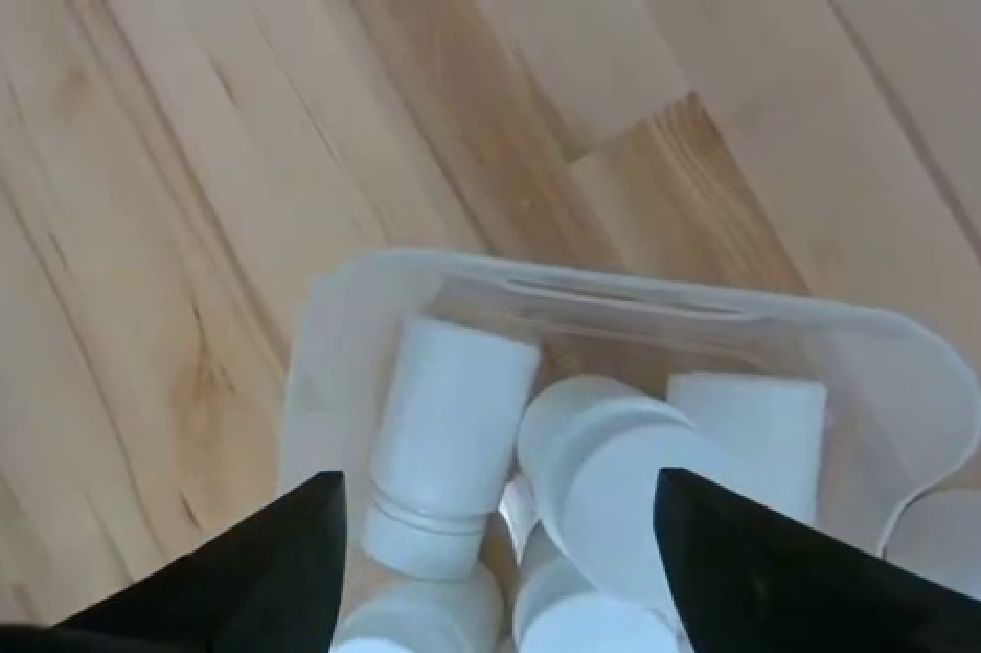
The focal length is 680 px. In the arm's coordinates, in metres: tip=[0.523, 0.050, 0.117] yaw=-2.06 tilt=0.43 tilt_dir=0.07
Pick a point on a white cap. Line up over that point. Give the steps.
White cap: at (601, 522)
Going straight down, the gripper lands at: (534, 475)
Offset right in the picture ~ 0.014 m
Offset up in the picture ~ -0.007 m
Picture right, in the arm's axes = (cos(yaw), sin(yaw)) = (cos(-2.06), sin(-2.06)) = (-0.470, -0.883)
Picture up, in the arm's axes = (-sin(yaw), cos(yaw)) = (0.883, -0.470)
Move = offset right * picture right + offset up * picture up = 0.014 * (-0.470, -0.883) + (-0.007) * (0.883, -0.470) = (-0.013, -0.009) m
Target = tip + move = (0.523, 0.050) + (-0.013, -0.009) = (0.510, 0.041) m
Length of the move = sqrt((-0.013)**2 + (-0.009)**2) = 0.016 m
Lined up before the move (within 0.02 m)? 0.016 < 0.02, so yes
